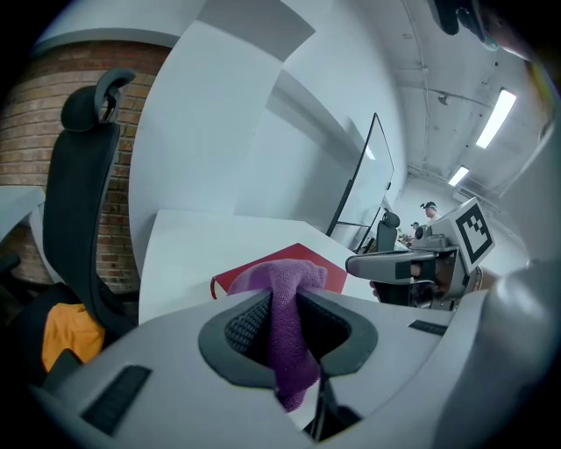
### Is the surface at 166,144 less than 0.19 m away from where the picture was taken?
no

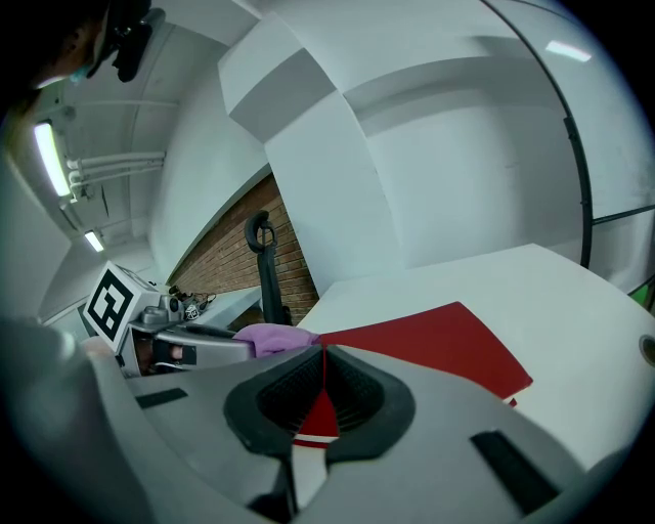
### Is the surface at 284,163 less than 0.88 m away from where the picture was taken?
yes

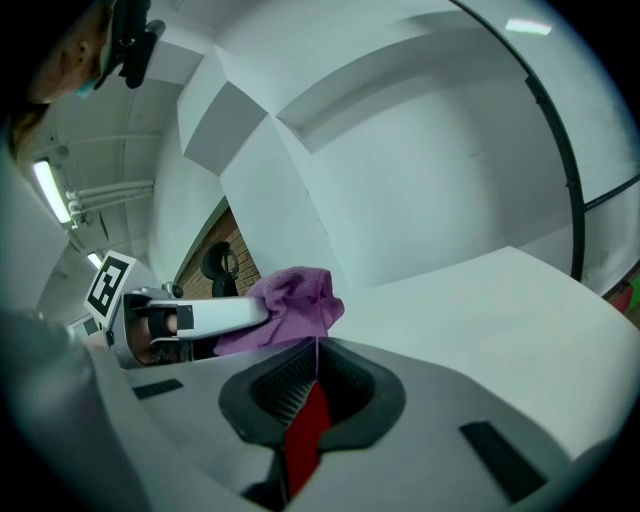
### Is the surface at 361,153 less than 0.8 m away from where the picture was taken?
yes

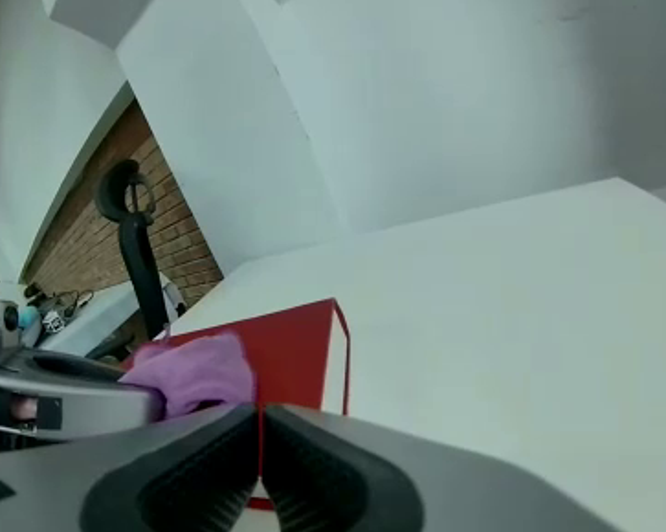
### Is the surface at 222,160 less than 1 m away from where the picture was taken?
yes

